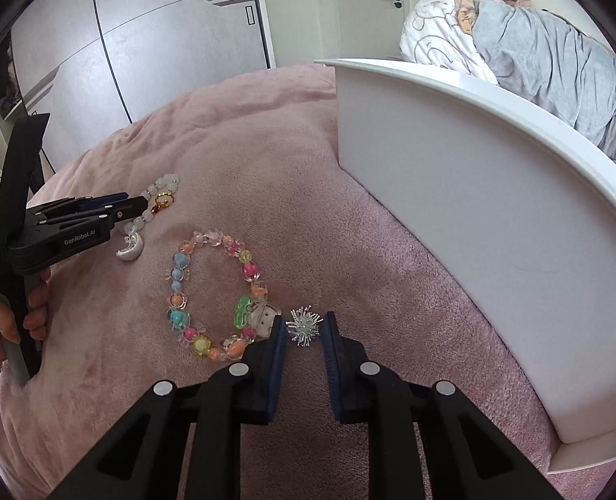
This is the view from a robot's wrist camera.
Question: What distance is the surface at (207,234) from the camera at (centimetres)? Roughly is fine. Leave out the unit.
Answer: 16

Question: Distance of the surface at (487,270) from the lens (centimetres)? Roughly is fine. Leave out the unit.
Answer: 10

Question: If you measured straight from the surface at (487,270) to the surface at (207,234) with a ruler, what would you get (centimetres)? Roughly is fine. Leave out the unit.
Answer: 17

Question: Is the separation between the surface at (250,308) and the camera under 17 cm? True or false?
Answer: True

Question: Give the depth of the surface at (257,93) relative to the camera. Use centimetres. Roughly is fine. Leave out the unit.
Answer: 32

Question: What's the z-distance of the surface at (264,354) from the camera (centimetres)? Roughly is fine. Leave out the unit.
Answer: 8

